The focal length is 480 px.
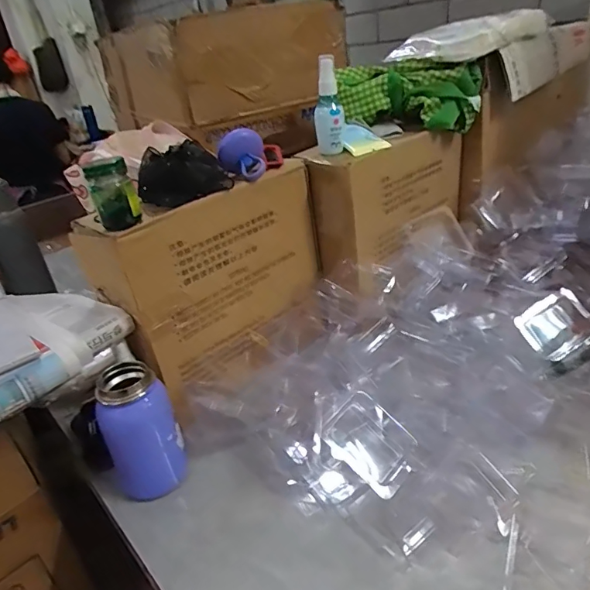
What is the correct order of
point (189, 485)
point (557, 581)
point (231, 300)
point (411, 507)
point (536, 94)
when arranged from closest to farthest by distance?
point (557, 581) → point (411, 507) → point (189, 485) → point (231, 300) → point (536, 94)

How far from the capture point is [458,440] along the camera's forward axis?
493mm

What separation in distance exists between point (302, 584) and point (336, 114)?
1.769 feet

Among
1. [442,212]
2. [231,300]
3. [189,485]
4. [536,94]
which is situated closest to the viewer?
[189,485]

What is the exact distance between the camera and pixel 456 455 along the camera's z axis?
484mm

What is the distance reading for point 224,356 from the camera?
63.3 centimetres

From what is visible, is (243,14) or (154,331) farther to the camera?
(243,14)

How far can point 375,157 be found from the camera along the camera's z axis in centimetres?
63.3

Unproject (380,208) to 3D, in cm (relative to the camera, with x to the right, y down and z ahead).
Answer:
(12.0, -12.1, 67.4)

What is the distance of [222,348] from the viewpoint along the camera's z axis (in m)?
0.62

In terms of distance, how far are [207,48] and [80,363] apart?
504mm

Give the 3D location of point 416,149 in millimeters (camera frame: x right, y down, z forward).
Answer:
(175, -209, 688)

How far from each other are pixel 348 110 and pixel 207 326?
0.40 m

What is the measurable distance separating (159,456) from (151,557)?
0.10 metres

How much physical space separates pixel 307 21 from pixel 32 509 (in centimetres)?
84.1

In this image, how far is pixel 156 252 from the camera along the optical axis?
1.692 ft

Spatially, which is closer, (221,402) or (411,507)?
(411,507)

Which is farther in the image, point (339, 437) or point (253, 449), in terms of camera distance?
point (253, 449)

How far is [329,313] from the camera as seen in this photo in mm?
655

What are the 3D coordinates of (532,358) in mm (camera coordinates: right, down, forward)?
(308, 83, 623)

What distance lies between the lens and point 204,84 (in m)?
0.78

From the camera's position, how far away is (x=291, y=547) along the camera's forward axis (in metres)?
0.45

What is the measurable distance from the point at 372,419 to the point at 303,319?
222mm
